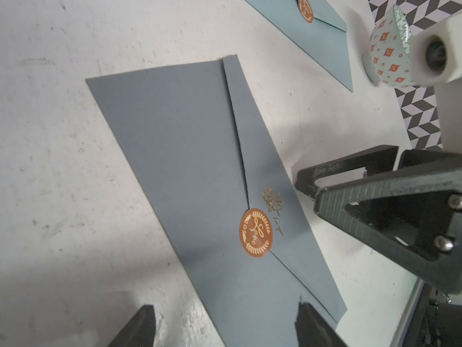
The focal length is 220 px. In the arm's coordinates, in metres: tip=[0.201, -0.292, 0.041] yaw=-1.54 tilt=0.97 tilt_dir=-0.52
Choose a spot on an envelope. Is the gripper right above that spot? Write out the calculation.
Envelope: at (181, 114)
Going straight down, the gripper lands at: (185, 300)
Offset right in the image ≈ -0.009 m
Offset up in the image ≈ 0.097 m
Image right, in the arm's axes = (cos(yaw), sin(yaw)) = (cos(-1.54), sin(-1.54)) = (0.031, -1.000)
Image up, in the arm's axes = (-sin(yaw), cos(yaw)) = (1.000, 0.031)
Move = offset right × image right + offset up × image up = -0.009 × (0.031, -1.000) + 0.097 × (1.000, 0.031) = (0.097, 0.012) m
New position = tip + move = (0.201, -0.292) + (0.097, 0.012) = (0.298, -0.280) m
Length of the move = √(0.097² + 0.012²) = 0.098 m
Lined up (within 0.02 m)? 0.098 ≥ 0.02, so no
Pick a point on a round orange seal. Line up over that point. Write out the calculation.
Round orange seal: at (257, 236)
Going straight down, the gripper lands at: (185, 300)
Offset right in the image ≈ 0.053 m
Offset up in the image ≈ 0.032 m
Image right, in the arm's axes = (cos(yaw), sin(yaw)) = (cos(-1.54), sin(-1.54)) = (0.031, -1.000)
Image up, in the arm's axes = (-sin(yaw), cos(yaw)) = (1.000, 0.031)
Move = offset right × image right + offset up × image up = 0.053 × (0.031, -1.000) + 0.032 × (1.000, 0.031) = (0.034, -0.052) m
New position = tip + move = (0.201, -0.292) + (0.034, -0.052) = (0.235, -0.344) m
Length of the move = √(0.034² + (-0.052)²) = 0.062 m
Lined up before moving (within 0.02 m)? 0.062 ≥ 0.02, so no
